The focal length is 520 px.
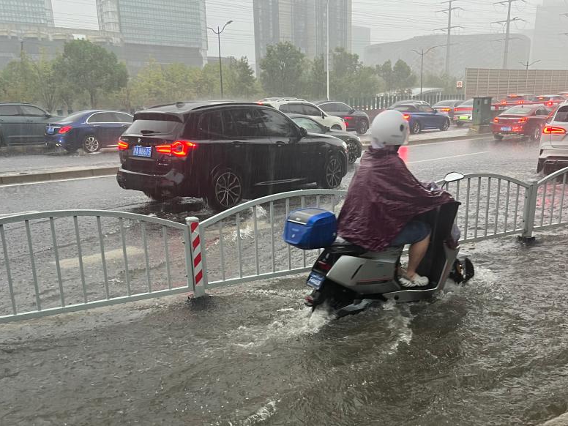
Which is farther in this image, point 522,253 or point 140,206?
point 140,206

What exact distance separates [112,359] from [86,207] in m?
5.76

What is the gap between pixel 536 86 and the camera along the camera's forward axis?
41174 millimetres

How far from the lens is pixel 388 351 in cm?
373

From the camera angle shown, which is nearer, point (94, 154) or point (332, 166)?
point (332, 166)

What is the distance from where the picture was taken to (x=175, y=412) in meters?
3.10

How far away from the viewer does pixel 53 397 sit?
3308 mm

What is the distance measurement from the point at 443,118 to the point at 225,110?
64.7ft

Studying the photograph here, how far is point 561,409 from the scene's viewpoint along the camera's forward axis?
3006 millimetres

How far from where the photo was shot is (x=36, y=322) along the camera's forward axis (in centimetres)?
440

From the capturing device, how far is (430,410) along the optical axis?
120 inches

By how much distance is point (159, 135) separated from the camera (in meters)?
8.08

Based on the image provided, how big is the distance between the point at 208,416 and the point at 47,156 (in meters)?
15.2

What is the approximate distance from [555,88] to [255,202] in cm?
4683

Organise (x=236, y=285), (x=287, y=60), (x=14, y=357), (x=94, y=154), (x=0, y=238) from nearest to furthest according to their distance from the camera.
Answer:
(x=14, y=357) < (x=236, y=285) < (x=0, y=238) < (x=94, y=154) < (x=287, y=60)

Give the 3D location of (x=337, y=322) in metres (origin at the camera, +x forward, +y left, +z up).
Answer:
(4.20, -0.43, -0.89)

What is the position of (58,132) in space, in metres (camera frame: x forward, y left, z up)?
(16.43, 7.02, 2.50)

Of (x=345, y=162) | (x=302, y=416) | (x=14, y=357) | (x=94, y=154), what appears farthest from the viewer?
(x=94, y=154)

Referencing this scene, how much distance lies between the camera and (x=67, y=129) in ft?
53.7

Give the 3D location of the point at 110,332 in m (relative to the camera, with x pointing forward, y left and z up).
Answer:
(4.18, 1.38, -0.95)

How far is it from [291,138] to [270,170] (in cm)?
81

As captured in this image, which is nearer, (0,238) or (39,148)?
(0,238)

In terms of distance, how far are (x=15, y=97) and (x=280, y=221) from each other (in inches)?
1530
